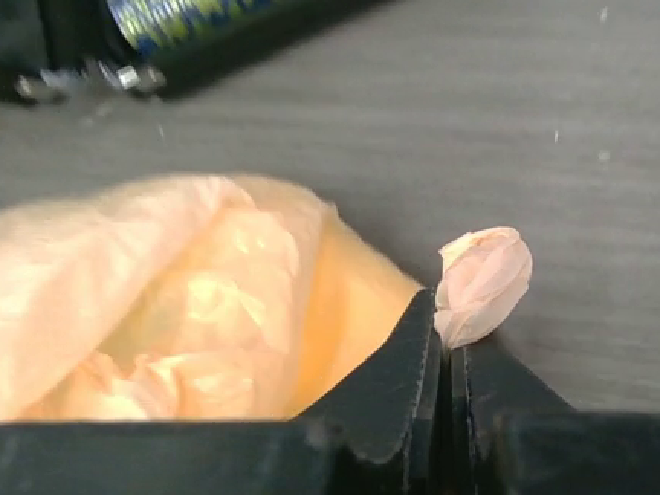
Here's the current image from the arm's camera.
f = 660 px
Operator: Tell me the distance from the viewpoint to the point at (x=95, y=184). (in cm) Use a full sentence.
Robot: The depth of the point at (x=95, y=184) is 35.7 cm.
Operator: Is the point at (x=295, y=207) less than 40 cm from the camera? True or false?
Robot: True.
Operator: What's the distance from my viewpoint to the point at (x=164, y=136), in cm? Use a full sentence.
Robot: In this image, the depth of the point at (x=164, y=136) is roughly 34.6 cm.
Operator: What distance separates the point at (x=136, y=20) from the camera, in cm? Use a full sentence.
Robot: The camera is separated from the point at (x=136, y=20) by 31.2 cm.
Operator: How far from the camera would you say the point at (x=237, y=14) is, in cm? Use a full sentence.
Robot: The distance from the camera to the point at (x=237, y=14) is 30.6 cm.
